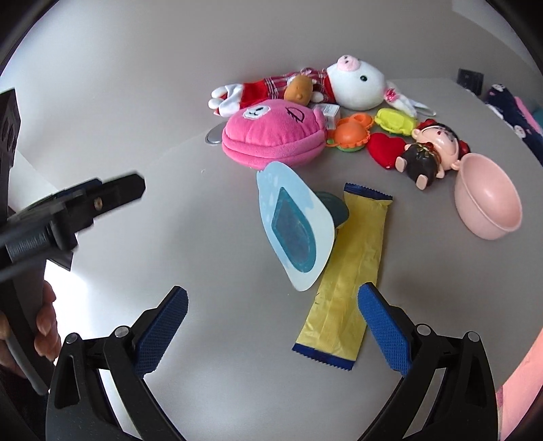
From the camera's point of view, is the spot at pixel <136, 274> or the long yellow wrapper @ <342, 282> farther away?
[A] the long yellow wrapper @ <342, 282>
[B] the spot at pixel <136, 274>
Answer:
[B]
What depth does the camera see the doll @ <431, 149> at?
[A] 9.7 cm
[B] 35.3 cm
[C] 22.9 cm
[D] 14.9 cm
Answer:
[D]
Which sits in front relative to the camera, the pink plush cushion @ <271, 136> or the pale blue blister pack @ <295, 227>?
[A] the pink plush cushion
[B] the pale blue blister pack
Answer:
[B]
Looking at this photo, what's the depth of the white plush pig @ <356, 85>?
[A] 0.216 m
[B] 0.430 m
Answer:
[A]
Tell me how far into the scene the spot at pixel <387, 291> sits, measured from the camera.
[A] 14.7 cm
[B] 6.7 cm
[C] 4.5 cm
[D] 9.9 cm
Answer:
[A]
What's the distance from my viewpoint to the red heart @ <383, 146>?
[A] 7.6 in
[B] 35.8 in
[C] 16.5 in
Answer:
[A]
